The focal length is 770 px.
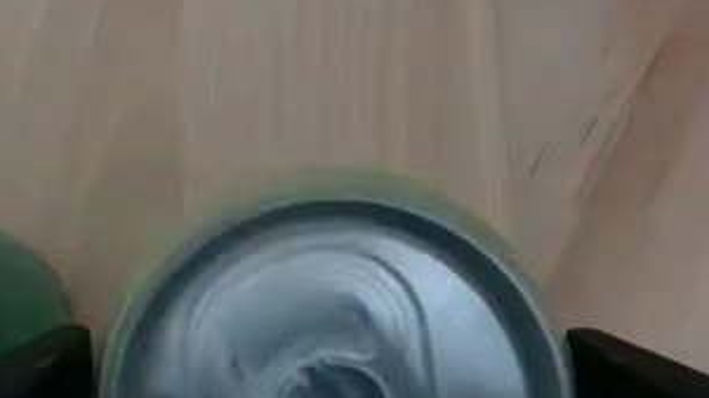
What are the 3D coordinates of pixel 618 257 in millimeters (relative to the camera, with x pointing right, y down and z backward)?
(87, 20, -267)

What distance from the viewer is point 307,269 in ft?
0.307

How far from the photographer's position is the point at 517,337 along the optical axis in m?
0.095

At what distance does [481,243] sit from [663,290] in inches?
7.54

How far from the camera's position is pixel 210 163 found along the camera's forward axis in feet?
0.744

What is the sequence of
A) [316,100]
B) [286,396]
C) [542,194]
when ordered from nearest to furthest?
[286,396] → [316,100] → [542,194]

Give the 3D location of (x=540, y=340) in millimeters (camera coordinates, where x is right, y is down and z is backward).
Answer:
(22, 17, -96)

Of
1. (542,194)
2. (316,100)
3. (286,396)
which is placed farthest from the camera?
(542,194)

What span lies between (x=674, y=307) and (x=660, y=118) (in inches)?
2.54

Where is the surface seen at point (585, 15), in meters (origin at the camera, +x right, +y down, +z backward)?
(0.080, -0.064, -0.282)

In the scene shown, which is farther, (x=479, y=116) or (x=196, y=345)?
(x=479, y=116)

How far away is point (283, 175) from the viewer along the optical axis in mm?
227

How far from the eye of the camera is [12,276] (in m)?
0.168

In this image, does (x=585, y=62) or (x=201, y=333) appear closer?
(x=201, y=333)

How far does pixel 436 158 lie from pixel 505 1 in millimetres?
81

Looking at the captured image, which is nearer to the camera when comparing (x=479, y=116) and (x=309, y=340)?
(x=309, y=340)

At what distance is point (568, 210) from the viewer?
0.268m

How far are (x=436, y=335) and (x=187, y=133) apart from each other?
0.499ft

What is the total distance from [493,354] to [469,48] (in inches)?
6.26

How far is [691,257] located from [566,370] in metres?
0.192

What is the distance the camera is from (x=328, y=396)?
9.1cm

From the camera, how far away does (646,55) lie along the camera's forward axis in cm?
28.0

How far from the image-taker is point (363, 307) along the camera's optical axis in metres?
0.093
